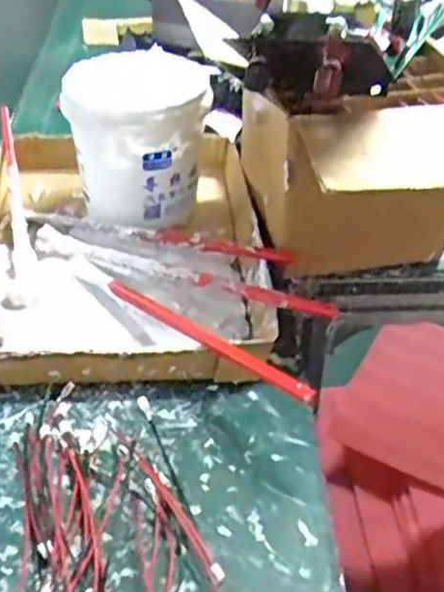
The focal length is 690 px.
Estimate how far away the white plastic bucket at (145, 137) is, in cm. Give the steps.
Endpoints: (154, 46), (154, 229)
Real span ≈ 16.6 cm
Span in pixels = 229 − 46 = 183 px
Distance from the camera = focal length × real span / span in pixels = 690 × 16.6 / 183 = 62.6 cm
